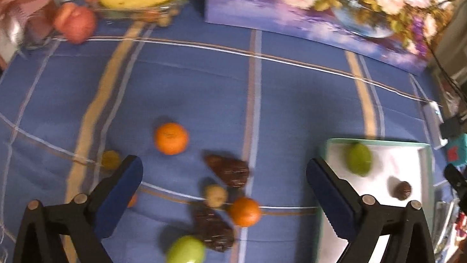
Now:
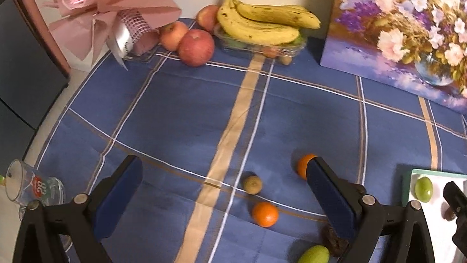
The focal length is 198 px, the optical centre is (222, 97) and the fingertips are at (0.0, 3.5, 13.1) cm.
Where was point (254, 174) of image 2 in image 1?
[113, 149]
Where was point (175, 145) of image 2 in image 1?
[54, 125]
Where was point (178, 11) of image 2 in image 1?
out of view
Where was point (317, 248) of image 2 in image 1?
[190, 237]
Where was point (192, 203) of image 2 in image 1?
[65, 181]
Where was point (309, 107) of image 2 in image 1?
[184, 69]
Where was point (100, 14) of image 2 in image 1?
out of view
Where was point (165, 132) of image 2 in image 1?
[48, 113]
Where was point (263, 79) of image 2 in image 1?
[135, 46]
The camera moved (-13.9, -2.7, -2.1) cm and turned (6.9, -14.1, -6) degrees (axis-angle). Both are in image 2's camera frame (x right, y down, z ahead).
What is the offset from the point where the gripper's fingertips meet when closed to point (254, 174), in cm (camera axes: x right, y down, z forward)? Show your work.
Match in image 1: (113, 149)
Lens distortion: too large to triangulate
Depth by eye ~ 27.0 cm
Right of the camera ~ 4.8 cm
Down from the camera ~ 11.2 cm
From the fingertips = (right, down, depth) - fingertips = (4.8, 11.2, 27.0) - (0.0, 3.5, 13.1) = (4.8, 7.7, 13.9) cm
Is that point where the fingertips would close? no
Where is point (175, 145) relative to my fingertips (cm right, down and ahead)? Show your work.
Match in image 1: (54, 125)
Lens distortion: too large to triangulate
Depth by eye ~ 30.8 cm
Right of the camera ~ -7.6 cm
Down from the camera ~ 7.7 cm
From the fingertips = (right, down, depth) - fingertips = (-7.6, 7.7, 30.8) - (0.0, 3.5, 13.1) = (-7.6, 4.2, 17.7) cm
Is that point where the fingertips would close? no
